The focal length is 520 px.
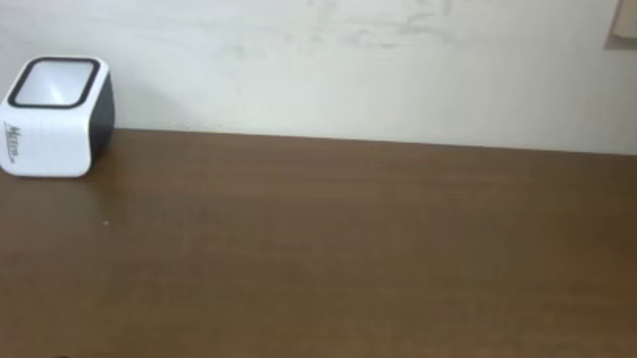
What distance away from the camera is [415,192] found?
0.522 meters

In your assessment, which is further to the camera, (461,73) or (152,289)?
(461,73)

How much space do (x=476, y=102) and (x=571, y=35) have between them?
126mm

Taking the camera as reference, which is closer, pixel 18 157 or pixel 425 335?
pixel 425 335

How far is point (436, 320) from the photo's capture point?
35.5cm

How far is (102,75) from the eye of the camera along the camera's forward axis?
1.769 feet

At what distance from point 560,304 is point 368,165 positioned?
25.8 centimetres

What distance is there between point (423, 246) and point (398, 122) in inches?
9.25

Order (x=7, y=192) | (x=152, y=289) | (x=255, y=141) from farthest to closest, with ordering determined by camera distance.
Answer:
(x=255, y=141), (x=7, y=192), (x=152, y=289)

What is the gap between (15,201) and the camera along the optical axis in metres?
0.468

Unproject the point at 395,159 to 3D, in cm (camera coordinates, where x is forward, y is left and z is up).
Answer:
(59.5, -8.9, 2.3)

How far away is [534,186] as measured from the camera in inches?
21.71

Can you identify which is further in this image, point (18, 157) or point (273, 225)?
point (18, 157)

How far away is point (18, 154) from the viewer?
0.496m

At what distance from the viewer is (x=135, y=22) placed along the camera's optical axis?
0.580 m

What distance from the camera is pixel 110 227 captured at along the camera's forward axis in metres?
0.438

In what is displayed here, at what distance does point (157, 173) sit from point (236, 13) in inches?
7.75

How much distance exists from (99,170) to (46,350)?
0.830 ft

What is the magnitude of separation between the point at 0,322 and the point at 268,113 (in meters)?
0.373

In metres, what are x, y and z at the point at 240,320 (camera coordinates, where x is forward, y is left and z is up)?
(0.347, 0.053, -0.096)

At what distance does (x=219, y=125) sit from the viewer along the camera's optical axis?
0.636m

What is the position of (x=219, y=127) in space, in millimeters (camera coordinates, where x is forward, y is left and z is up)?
(637, 121, 63)

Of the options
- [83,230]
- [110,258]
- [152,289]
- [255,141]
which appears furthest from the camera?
[255,141]
